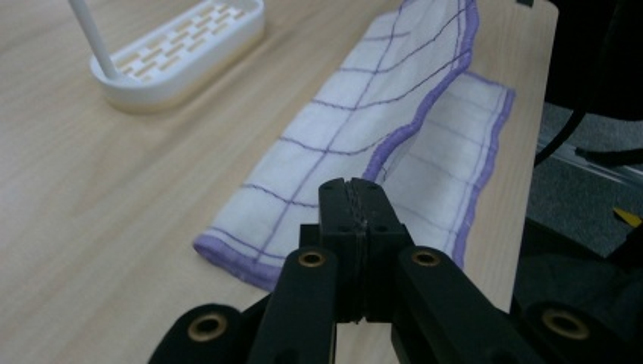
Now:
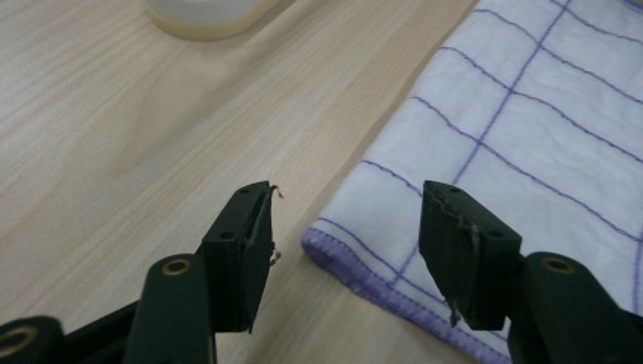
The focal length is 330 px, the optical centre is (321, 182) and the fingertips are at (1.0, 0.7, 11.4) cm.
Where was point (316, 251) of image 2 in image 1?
[203, 248]
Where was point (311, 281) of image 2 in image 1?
[202, 271]
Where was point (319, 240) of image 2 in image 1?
[204, 241]
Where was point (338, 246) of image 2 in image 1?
[218, 242]
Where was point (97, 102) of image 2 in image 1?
[63, 164]
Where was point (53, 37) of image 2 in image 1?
[31, 120]
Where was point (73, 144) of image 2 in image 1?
[43, 195]
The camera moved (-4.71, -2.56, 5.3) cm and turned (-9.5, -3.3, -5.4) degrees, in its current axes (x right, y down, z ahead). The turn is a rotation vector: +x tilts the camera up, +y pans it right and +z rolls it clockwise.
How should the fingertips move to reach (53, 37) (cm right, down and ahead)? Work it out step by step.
Match in image 1: (31, 120)
Lens distortion: small
With the camera's turn undone = (31, 120) rotated by (9.5, 3.3, 5.4) degrees = (59, 39)
Shift in x = 59 - 53 = 6 px, too small to triangulate
Estimated depth ≈ 16.8 cm
Right of the camera ≈ -13.8 cm
Down from the camera ≈ -7.5 cm
From the fingertips = (right, down, depth) - fingertips = (-13.8, -7.5, 16.8) - (1.0, 0.7, 11.4) = (-14.8, -8.2, 5.4) cm
Would the fingertips close on that exact spot? no
